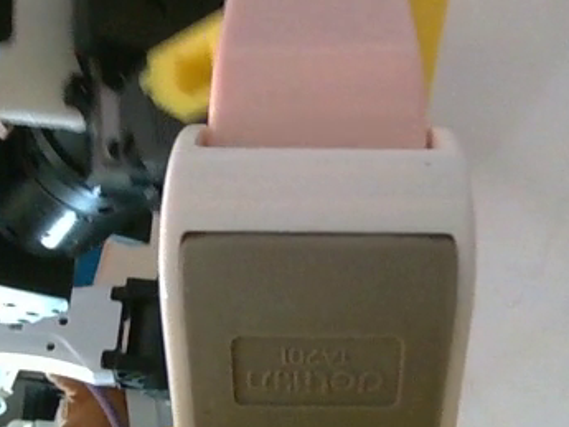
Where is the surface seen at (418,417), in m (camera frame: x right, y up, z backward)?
(0.013, -0.020, -0.063)

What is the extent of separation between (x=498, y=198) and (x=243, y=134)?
0.309 meters

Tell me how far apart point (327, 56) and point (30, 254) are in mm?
239

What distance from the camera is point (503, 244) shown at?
0.338 m

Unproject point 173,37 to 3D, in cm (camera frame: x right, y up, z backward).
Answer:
(-3.0, 4.8, -17.7)

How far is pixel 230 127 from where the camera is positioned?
0.217 feet

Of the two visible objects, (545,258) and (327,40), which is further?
(545,258)

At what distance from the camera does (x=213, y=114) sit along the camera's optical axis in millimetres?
67

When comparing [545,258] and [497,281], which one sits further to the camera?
[497,281]

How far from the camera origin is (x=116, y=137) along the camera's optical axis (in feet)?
0.530

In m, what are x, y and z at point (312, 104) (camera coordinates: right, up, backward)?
(0.003, 0.011, -0.066)

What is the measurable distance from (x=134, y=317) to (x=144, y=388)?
49 millimetres

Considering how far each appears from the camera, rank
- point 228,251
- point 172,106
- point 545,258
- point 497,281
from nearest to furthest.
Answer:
point 228,251, point 172,106, point 545,258, point 497,281

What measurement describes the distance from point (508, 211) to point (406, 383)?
0.300 metres

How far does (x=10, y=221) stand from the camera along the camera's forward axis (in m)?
0.242

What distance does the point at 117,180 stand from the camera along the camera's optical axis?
164 millimetres

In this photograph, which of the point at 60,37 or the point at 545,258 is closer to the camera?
the point at 60,37

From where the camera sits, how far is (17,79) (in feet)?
0.566

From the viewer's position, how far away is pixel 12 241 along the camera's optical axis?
25.4 centimetres

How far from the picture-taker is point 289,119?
2.60 inches

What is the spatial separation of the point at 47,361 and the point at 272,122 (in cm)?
40.6

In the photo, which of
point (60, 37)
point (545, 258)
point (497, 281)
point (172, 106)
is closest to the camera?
point (172, 106)

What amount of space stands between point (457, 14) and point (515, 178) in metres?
0.142
